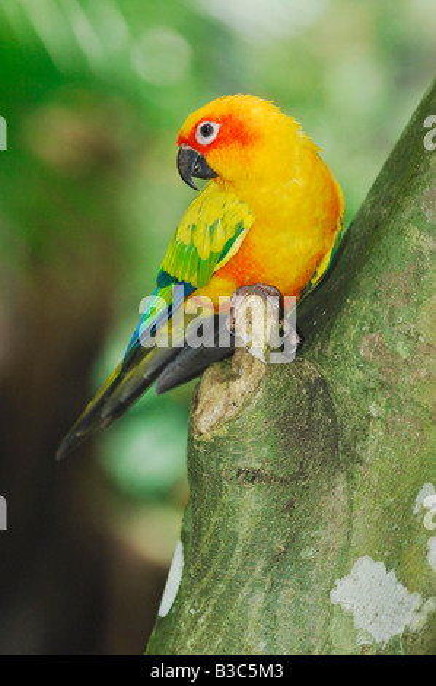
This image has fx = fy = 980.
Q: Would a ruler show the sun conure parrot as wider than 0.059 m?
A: Yes
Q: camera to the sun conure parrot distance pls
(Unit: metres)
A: Around 0.604 m.
